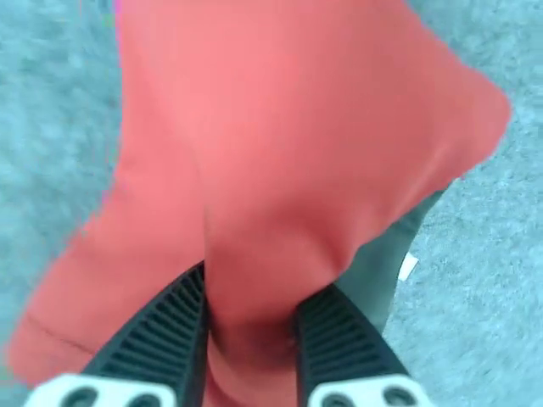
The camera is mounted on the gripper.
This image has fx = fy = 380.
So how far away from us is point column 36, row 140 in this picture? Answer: 20.8 cm.
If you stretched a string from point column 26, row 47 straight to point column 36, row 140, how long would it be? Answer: 4.8 cm.
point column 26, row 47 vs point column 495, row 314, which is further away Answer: Point column 495, row 314.
